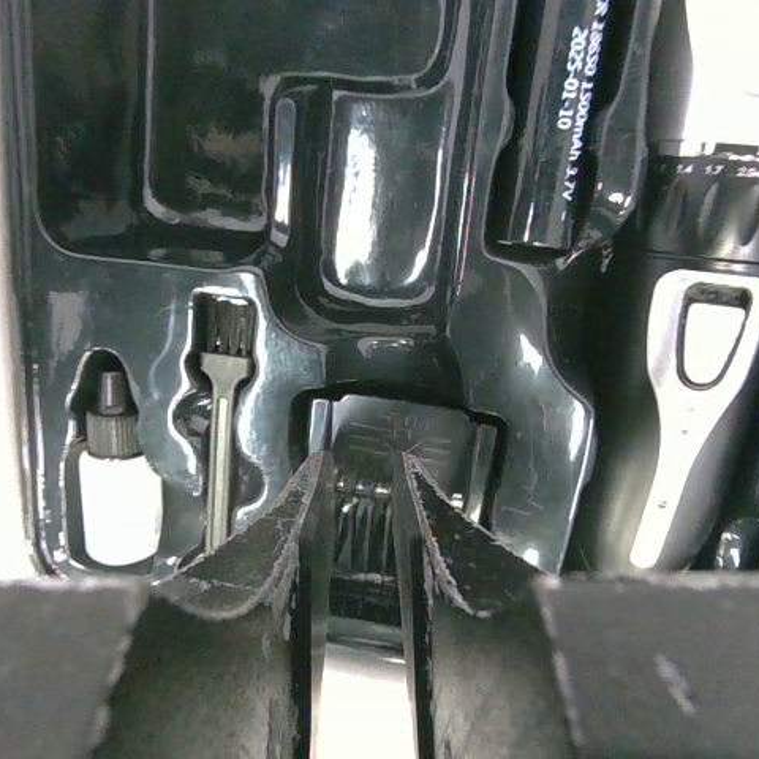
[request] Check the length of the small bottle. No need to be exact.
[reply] Roughly 54 mm
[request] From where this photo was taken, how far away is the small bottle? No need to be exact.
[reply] Roughly 162 mm
